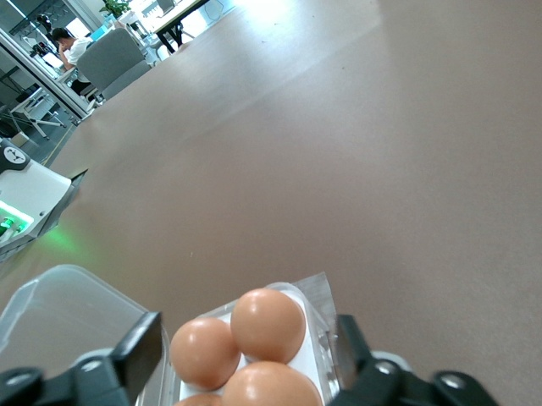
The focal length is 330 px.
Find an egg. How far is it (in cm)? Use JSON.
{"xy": [204, 351], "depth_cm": 18.0}
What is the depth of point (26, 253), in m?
0.606
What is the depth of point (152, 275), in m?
0.352
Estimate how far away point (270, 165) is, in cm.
37.0
